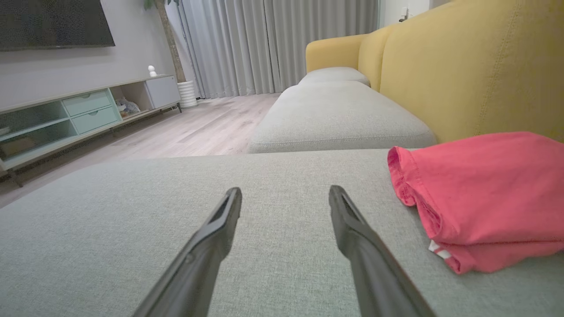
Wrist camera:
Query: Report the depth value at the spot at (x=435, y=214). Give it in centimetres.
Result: 19.5 cm
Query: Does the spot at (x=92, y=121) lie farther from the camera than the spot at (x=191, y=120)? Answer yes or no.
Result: No
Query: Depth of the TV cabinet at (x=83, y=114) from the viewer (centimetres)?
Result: 173.8 cm
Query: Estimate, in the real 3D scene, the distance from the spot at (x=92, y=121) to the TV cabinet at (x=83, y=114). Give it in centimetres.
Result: 8.6 cm
